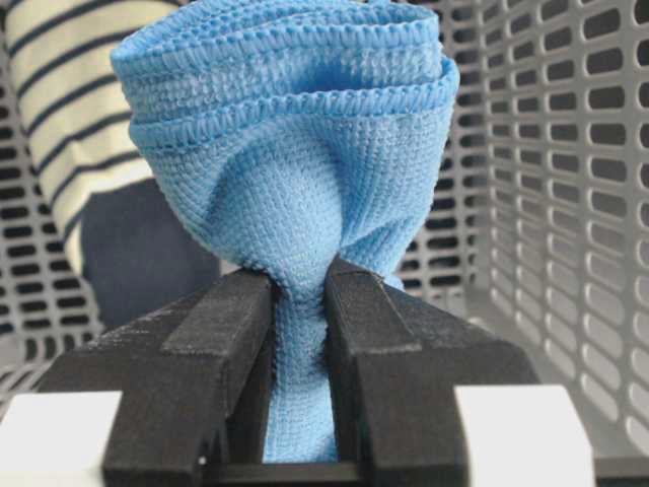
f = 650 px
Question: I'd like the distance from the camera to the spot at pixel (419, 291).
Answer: About 0.466 m from the camera.

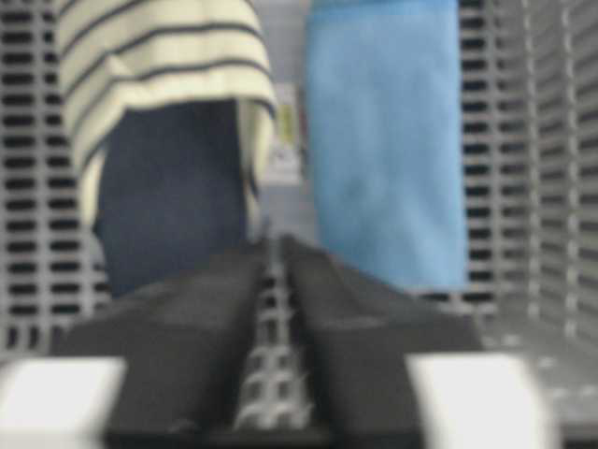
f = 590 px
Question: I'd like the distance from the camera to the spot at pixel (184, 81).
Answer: About 0.256 m from the camera.

